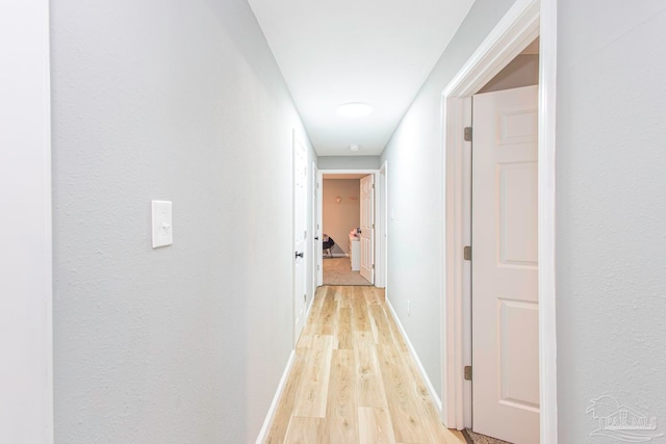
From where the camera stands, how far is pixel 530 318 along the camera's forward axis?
1.64 m

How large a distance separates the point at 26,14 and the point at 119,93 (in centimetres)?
19

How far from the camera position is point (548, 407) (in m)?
0.93

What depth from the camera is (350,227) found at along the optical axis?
29.6 feet

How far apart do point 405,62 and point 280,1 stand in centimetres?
96

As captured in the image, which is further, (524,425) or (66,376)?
(524,425)

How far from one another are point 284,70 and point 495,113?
4.70ft

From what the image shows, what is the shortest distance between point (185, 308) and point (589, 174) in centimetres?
118

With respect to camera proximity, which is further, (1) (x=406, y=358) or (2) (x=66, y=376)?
(1) (x=406, y=358)

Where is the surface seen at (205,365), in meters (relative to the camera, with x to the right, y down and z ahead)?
(-0.44, 0.50, 1.05)

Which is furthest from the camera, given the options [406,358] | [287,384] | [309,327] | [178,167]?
[309,327]

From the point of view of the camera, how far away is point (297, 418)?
191cm

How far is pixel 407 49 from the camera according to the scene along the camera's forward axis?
189 cm

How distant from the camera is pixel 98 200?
59 cm

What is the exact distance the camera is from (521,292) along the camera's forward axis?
166cm

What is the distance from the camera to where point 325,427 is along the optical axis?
1.83m

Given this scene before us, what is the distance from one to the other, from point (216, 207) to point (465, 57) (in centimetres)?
147

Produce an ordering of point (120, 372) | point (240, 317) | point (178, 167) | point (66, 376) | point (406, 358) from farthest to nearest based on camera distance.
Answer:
point (406, 358)
point (240, 317)
point (178, 167)
point (120, 372)
point (66, 376)

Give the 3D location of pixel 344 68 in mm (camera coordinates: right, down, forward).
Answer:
(84, -1078, 2119)

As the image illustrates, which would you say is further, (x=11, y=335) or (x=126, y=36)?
(x=126, y=36)

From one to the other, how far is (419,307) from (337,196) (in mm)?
6632

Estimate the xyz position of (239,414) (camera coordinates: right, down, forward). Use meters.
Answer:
(-0.42, 0.87, 1.37)

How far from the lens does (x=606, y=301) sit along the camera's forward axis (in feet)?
2.43
